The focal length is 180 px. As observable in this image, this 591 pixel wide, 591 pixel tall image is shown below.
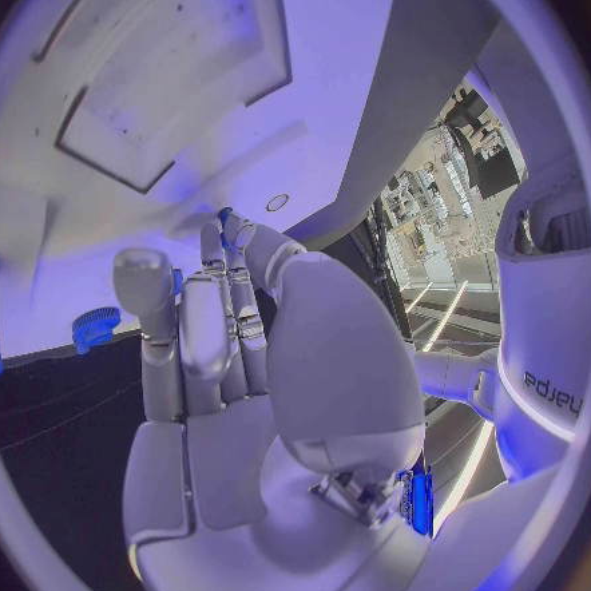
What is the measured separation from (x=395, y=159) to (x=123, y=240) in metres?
0.319

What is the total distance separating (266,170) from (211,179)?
0.128 ft

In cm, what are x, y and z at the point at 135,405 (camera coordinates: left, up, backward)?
(66.4, -38.8, -51.8)

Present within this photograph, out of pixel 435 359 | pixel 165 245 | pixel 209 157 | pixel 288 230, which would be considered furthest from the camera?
pixel 435 359

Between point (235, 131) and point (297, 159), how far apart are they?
60 mm

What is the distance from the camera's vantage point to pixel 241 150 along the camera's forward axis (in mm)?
83

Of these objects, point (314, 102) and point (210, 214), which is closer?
point (314, 102)

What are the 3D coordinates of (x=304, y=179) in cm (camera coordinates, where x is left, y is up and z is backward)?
(-0.9, 8.4, -15.0)

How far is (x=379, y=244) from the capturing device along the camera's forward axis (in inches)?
26.08

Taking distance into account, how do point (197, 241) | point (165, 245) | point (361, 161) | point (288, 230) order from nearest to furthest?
point (165, 245) → point (197, 241) → point (361, 161) → point (288, 230)

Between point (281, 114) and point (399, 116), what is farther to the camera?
point (399, 116)

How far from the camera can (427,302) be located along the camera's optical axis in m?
3.785

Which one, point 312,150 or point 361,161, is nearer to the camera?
point 312,150

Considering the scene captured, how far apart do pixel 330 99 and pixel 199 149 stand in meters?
0.077

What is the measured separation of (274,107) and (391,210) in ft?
11.216

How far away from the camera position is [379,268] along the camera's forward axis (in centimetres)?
69.1

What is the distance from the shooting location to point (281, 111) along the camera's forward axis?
7.4 centimetres

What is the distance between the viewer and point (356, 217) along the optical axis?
1.468 feet

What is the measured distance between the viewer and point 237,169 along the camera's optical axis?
0.093m

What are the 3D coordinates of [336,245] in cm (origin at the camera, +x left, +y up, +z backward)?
(-16.5, 16.0, -70.4)

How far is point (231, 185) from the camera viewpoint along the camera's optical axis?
0.335 ft

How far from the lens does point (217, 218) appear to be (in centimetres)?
12.3

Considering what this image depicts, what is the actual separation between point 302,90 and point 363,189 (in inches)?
9.06
